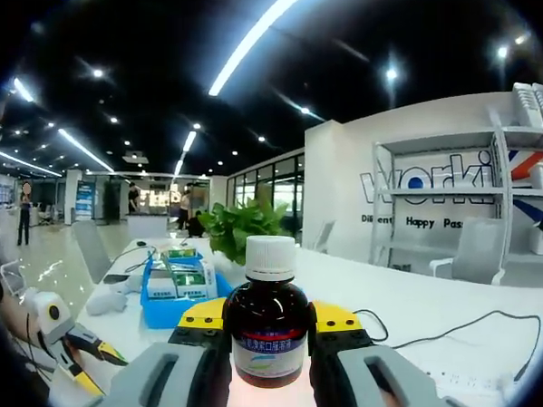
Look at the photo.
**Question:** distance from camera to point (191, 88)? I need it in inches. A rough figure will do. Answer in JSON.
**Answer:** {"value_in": 97}

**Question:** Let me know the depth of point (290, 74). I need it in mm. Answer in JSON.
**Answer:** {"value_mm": 2187}

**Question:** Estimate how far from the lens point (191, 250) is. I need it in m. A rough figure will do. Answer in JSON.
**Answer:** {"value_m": 0.70}

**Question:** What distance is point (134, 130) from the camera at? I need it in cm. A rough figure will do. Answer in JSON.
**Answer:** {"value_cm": 362}

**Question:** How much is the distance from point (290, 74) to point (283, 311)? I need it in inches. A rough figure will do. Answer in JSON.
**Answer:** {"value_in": 110}

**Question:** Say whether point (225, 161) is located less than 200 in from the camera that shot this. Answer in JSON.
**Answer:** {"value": false}

